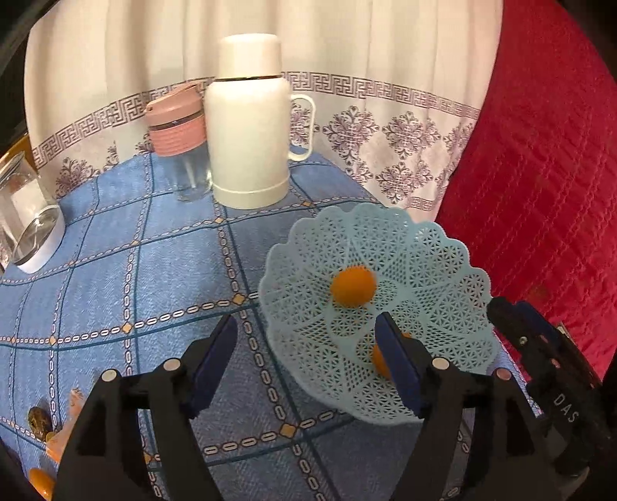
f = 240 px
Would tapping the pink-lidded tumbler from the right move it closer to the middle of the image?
no
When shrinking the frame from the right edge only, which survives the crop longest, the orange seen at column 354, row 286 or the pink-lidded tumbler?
the pink-lidded tumbler
